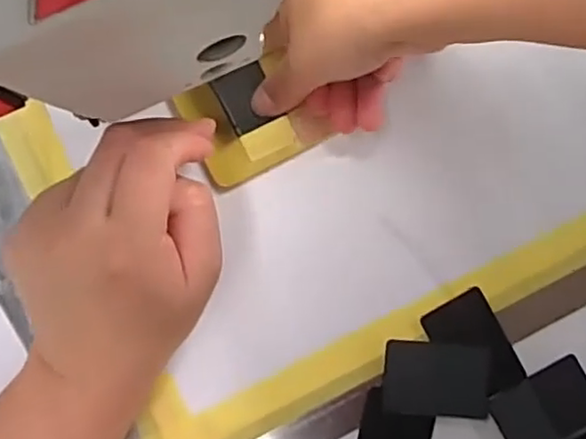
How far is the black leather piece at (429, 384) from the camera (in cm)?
31.7
